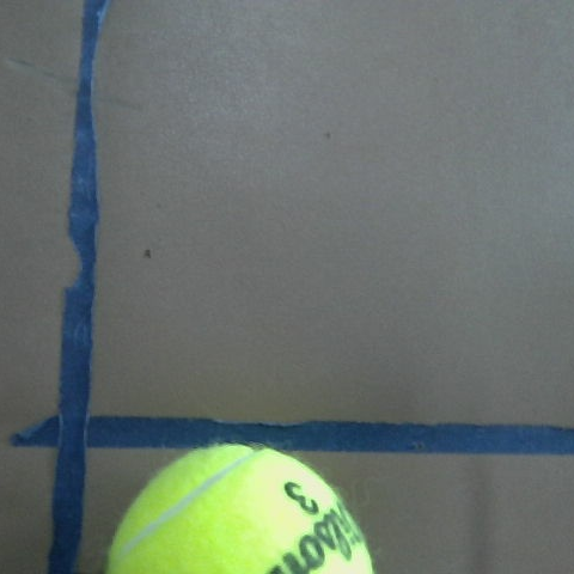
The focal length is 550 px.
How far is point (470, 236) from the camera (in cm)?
19.4
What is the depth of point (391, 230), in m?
0.192
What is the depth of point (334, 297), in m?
0.188
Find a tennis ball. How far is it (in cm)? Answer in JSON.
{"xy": [234, 508], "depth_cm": 12.6}
